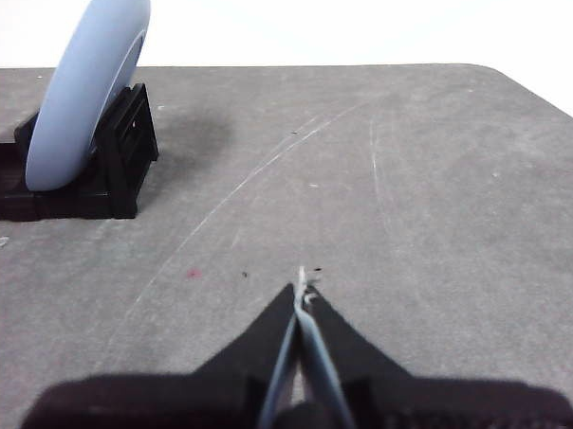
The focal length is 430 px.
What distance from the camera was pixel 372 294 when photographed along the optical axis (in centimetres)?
29.1

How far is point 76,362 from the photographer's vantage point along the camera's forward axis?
0.808 feet

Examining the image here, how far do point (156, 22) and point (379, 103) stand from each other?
38.4 centimetres

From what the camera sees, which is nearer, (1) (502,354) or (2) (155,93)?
(1) (502,354)

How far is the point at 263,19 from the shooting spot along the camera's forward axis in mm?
701

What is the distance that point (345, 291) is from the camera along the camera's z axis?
11.53 inches

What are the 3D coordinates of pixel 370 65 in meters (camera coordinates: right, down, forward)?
(0.148, -0.263, 0.749)

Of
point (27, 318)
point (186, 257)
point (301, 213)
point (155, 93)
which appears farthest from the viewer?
point (155, 93)

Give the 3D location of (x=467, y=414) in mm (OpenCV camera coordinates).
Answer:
(22, 25, 52)

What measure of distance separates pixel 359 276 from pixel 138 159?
235 mm

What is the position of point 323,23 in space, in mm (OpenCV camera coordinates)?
(61, -319, 709)

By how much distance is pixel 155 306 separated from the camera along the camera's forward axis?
0.923 ft

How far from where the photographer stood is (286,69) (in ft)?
2.377

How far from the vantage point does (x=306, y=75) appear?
70.0 cm

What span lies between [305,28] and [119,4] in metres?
0.478

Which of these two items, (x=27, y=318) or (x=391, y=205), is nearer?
(x=27, y=318)

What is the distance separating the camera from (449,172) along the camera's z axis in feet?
1.420

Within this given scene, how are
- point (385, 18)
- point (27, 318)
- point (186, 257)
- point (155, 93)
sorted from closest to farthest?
point (27, 318)
point (186, 257)
point (155, 93)
point (385, 18)

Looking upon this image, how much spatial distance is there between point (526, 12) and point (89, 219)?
2.439ft

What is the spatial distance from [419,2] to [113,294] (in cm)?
66.0

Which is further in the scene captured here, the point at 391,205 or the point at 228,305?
the point at 391,205

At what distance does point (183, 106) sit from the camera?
0.577 meters

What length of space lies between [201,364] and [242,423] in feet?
0.672
